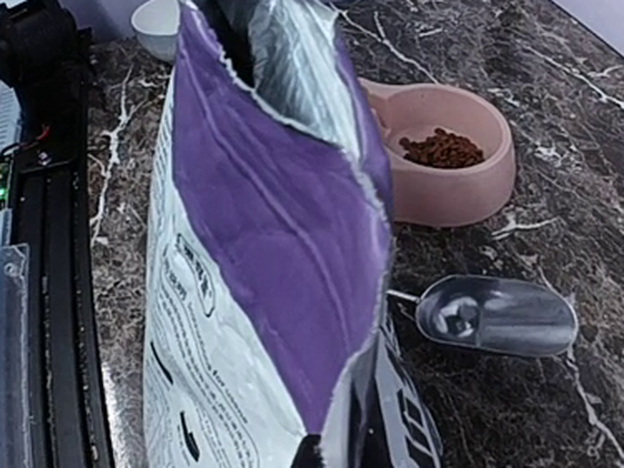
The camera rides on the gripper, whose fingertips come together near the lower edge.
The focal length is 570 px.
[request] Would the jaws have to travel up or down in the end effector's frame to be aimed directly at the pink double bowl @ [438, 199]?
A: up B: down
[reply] B
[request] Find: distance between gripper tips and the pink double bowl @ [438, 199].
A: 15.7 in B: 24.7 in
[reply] A
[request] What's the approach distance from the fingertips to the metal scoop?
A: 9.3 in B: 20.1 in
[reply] A
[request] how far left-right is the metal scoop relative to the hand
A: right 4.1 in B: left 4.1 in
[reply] A
